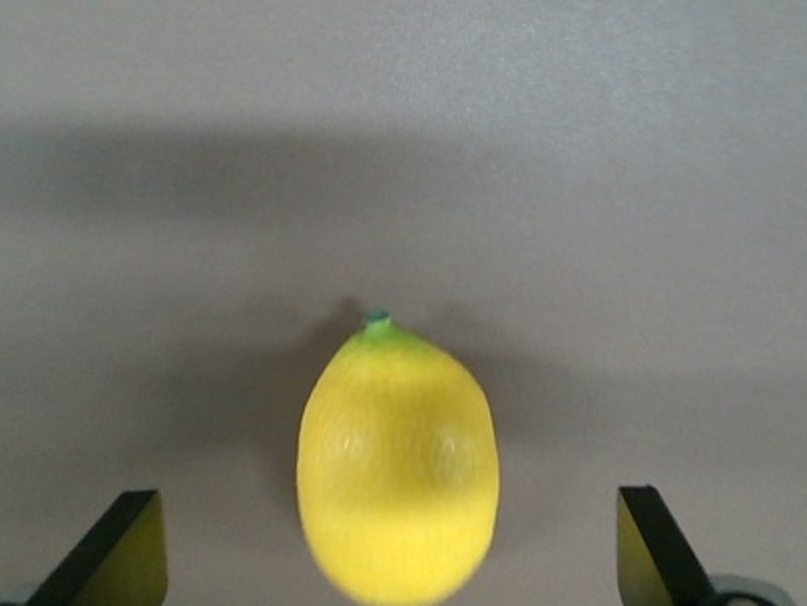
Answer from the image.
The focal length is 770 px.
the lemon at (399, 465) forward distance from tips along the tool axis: 3.8 centimeters
